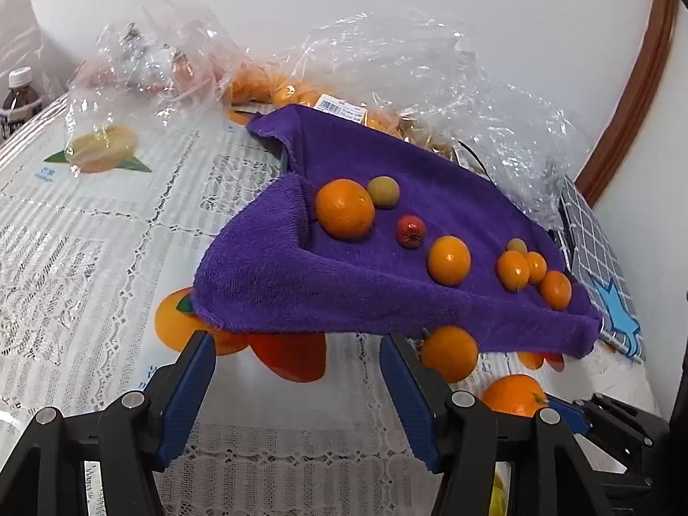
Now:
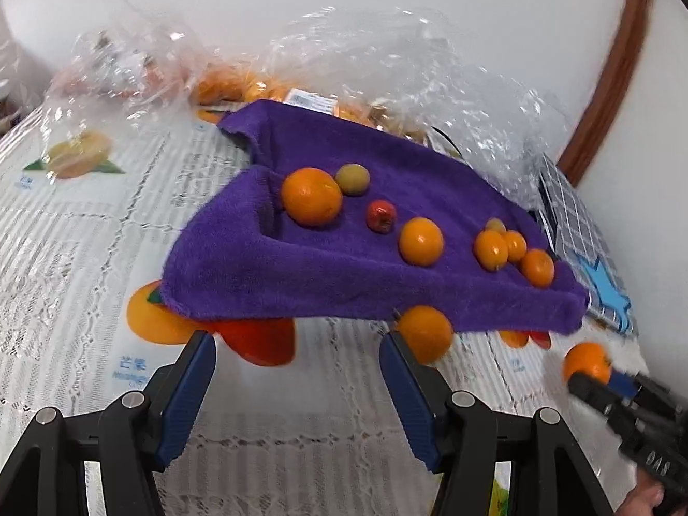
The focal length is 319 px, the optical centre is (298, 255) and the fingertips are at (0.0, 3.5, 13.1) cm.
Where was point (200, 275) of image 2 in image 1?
[234, 284]
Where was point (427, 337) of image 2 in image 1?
[454, 357]
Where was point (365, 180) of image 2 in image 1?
[395, 194]
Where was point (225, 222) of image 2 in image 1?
[259, 231]
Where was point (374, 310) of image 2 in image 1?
[403, 328]
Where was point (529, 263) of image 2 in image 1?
[548, 285]
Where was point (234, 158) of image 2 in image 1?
[264, 163]
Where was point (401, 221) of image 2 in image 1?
[430, 238]
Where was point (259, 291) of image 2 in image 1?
[292, 304]
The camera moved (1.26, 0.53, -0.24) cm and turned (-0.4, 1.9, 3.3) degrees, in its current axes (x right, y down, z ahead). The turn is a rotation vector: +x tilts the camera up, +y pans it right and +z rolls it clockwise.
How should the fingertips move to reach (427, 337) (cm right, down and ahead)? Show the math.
Match in image 1: (454, 357)
Lens distortion: too large to triangulate
Depth ~ 15.3 cm
Right of the camera ~ 6.7 cm
Down from the camera ~ 4.3 cm
From the fingertips = (right, down, depth) - fingertips = (6.7, 4.3, 15.3) - (0.0, 3.5, 13.1) = (6.7, 0.8, 2.2) cm
Between the fingers? no
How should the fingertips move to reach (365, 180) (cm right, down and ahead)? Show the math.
Match in image 1: (395, 194)
Lens distortion: too large to triangulate
Depth ~ 25.0 cm
Right of the camera ~ 5.5 cm
Down from the camera ~ -6.0 cm
From the fingertips = (right, down, depth) - fingertips = (5.5, -6.0, 25.0) - (0.0, 3.5, 13.1) = (5.5, -9.5, 11.9) cm
Between the fingers? no
